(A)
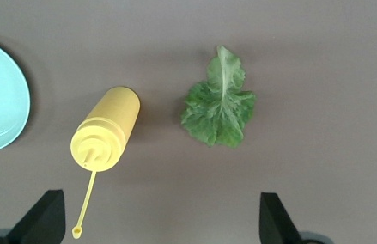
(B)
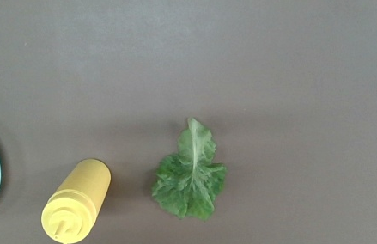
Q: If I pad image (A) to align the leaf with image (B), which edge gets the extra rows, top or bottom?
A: top
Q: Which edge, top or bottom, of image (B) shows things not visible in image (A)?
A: top
